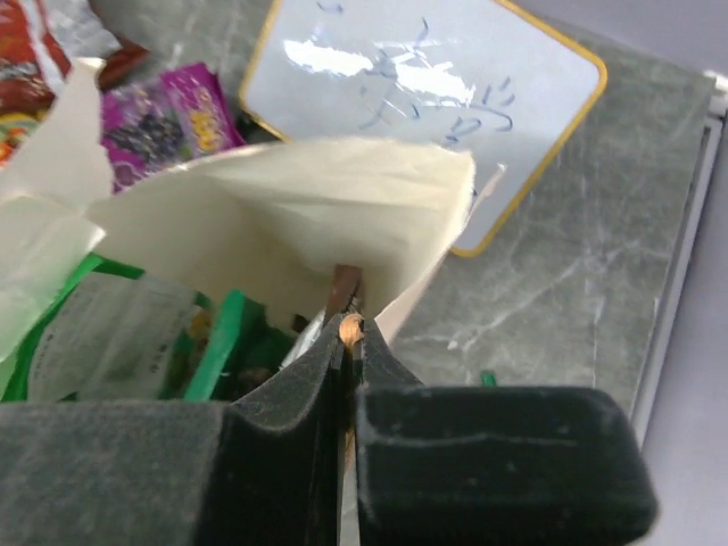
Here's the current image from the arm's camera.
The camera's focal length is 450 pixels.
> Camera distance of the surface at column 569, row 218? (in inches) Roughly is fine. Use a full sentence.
Along the camera's viewing axis, the surface at column 569, row 218 is 19 in out.
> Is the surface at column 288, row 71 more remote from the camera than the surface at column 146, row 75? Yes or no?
No.
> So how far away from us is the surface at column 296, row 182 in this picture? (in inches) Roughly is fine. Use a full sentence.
The surface at column 296, row 182 lies at roughly 9 in from the camera.
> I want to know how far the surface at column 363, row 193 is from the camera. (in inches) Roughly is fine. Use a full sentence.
The surface at column 363, row 193 sits 9 in from the camera.
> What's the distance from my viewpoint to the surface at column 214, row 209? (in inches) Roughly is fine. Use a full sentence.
The surface at column 214, row 209 lies at roughly 9 in from the camera.
